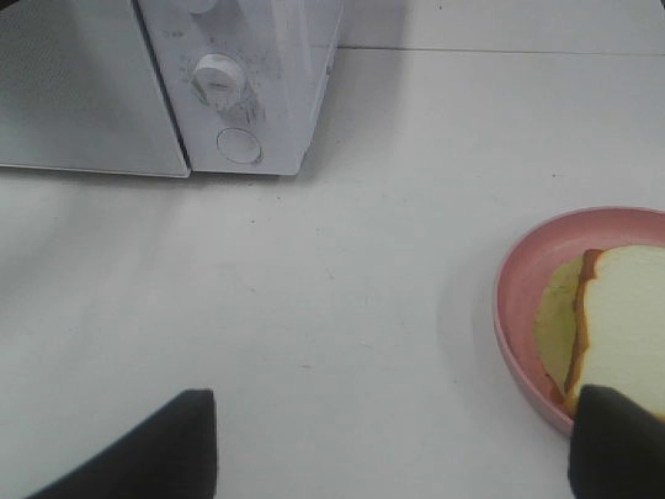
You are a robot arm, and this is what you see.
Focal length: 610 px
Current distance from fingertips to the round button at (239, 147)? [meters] 0.428 m.
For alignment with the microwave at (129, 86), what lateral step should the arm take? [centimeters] 19.3 cm to the left.
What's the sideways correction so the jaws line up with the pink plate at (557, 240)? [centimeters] 13.1 cm to the right to line up with the pink plate at (557, 240).
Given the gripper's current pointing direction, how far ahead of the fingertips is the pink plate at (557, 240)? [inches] The pink plate at (557, 240): 13.5 in.
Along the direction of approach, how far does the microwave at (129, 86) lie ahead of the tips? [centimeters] 39.3 cm.
